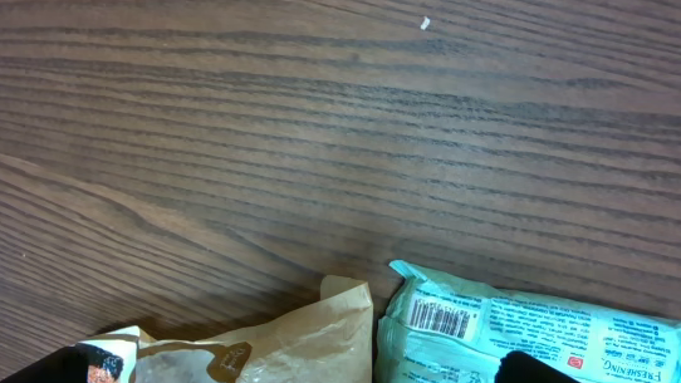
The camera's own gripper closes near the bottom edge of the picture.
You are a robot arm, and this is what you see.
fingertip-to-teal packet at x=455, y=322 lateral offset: Right 0.07 m
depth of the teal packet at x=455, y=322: 0.18 m
